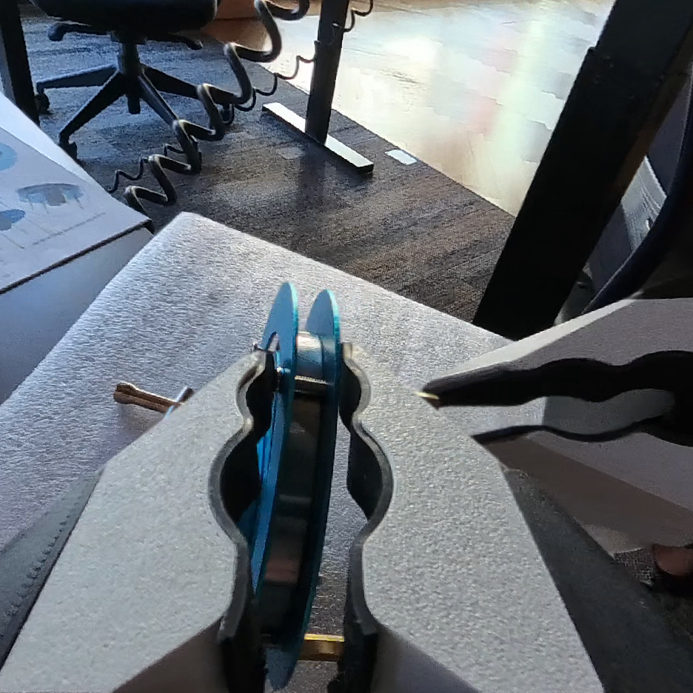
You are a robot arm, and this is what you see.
How far from the camera would you say the office chair at 123,8 is?
1: 172 centimetres
2: 313 centimetres
1
How far from the camera would you say the spot at pixel 128,21 is?
1: 123 centimetres
2: 174 centimetres
3: 247 centimetres
4: 350 centimetres
2
How far from the camera would you say the white foam sheet at 138,315 is?
1: 32 centimetres
2: 17 centimetres
1
